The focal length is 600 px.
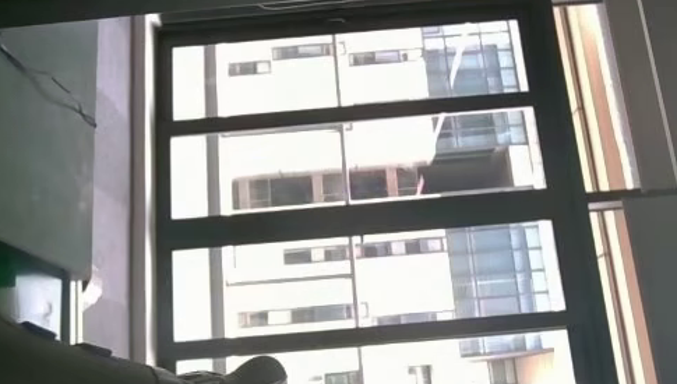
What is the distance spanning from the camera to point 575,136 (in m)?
2.753

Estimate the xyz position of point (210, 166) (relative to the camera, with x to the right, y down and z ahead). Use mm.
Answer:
(-590, -110, 2820)

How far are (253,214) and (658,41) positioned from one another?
1.902 m

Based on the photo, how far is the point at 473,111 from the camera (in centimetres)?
282.4

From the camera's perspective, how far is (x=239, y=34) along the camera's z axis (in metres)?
3.056

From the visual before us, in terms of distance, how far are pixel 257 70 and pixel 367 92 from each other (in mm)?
549

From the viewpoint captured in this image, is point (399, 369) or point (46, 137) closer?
point (46, 137)

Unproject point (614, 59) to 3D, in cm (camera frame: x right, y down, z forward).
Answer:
(127.9, -60.8, 281.0)

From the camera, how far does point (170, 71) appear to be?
3.017 m

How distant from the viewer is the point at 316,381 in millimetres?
2427

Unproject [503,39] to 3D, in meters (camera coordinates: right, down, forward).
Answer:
(0.794, -0.724, 2.949)

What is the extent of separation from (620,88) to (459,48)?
0.763 meters

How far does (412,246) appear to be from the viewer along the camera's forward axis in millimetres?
2599

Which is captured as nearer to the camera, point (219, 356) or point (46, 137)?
point (46, 137)

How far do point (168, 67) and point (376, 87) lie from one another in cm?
102.3

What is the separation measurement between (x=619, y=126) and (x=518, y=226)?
2.288ft

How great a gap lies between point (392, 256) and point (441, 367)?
1.691 feet

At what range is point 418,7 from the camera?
3.001m

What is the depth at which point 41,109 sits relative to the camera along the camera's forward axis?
72.3 cm

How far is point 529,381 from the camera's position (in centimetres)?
234.9
